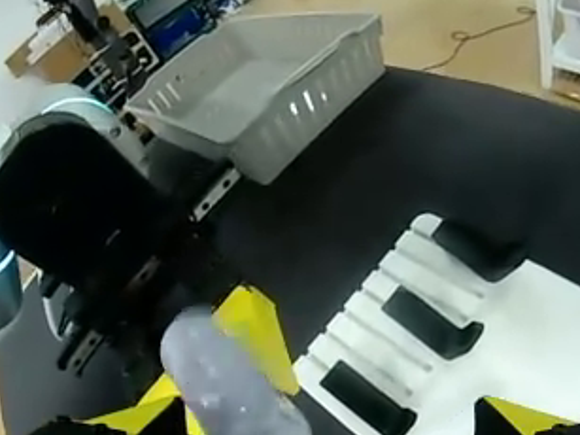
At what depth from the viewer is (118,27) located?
2709 mm

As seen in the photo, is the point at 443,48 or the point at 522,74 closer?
the point at 522,74

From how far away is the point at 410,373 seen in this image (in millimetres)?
222

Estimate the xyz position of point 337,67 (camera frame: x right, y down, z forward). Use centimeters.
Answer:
(4.6, -16.1, 40.4)

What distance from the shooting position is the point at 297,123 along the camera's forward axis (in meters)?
0.40

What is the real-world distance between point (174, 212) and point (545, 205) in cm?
25.3

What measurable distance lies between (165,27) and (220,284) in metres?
3.63

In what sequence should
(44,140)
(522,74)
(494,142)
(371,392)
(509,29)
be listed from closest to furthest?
(44,140)
(371,392)
(494,142)
(522,74)
(509,29)

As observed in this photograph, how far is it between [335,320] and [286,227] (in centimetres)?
11.4

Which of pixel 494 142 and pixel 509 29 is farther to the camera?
pixel 509 29

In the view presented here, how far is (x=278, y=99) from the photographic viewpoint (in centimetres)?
36.9

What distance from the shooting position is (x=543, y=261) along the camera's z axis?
9.03 inches

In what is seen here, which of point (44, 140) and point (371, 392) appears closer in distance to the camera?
point (44, 140)

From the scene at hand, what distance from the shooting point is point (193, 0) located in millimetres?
3324

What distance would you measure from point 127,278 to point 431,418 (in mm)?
181

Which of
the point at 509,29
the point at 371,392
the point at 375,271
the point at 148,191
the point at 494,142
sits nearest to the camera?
the point at 148,191

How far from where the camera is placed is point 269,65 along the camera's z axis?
2.028 feet

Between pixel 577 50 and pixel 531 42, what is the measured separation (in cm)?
53.0

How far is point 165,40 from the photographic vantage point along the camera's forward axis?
3.22 meters

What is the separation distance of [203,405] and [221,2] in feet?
14.24

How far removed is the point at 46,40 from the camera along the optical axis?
260.9cm

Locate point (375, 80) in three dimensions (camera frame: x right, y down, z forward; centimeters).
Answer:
(9.7, -16.7, 45.4)

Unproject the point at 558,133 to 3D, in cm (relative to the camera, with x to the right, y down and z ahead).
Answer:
(23.2, -8.2, 29.1)
